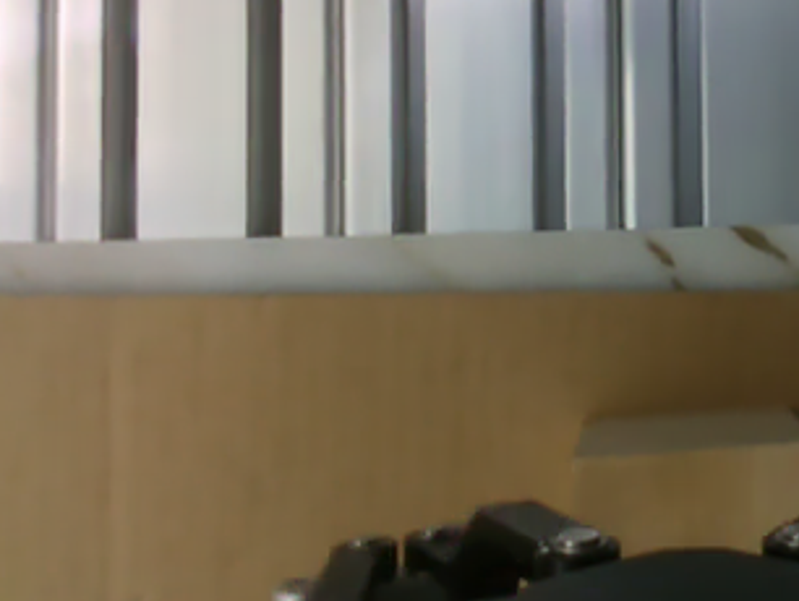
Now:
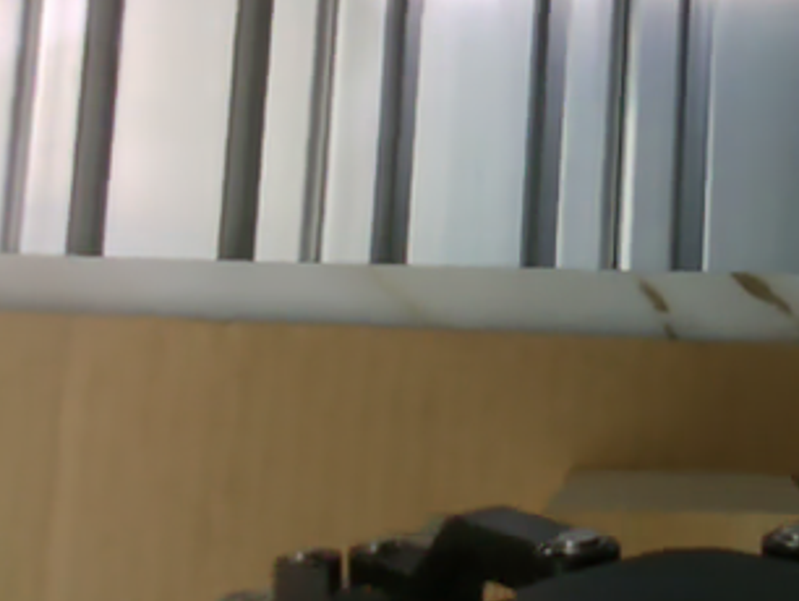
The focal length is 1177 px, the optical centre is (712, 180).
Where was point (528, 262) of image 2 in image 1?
[540, 225]
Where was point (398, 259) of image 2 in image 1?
[418, 229]
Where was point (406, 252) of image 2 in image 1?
[425, 221]
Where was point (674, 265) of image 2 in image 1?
[677, 218]
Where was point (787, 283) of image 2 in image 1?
[782, 233]
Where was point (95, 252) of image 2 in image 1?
[129, 236]
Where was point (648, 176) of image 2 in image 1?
[648, 139]
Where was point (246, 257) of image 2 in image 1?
[274, 233]
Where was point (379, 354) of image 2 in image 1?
[407, 318]
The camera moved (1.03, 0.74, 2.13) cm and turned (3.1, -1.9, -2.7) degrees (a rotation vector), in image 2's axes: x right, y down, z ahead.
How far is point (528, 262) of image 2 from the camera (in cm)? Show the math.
Match in image 1: (540, 225)
Lens distortion: small
Without the rotation = (540, 225) rotated by (-3.1, 1.9, 2.7) degrees = (576, 281)
Parallax in x = 576 - 528 = 48 px
Pixels from centre = 576 - 712 = -136 px
Depth = (focal length * move right - pixels from centre * move ahead) / parallax = (1177 * 1.03 - (-136) * 2.13) / 48 = (1212.31 - (-289.68)) / 48 = 1501.99 / 48 = 31.3 cm
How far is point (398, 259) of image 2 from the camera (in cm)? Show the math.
Match in image 1: (418, 229)
Lens distortion: small
Without the rotation = (418, 229) rotated by (-3.1, 1.9, 2.7) degrees = (455, 279)
Parallax in x = 455 - 398 = 57 px
Pixels from centre = 455 - 712 = -257 px
Depth = (focal length * move right - pixels from centre * move ahead) / parallax = (1177 * 1.03 - (-257) * 2.13) / 57 = (1212.31 - (-547.41)) / 57 = 1759.72 / 57 = 30.9 cm
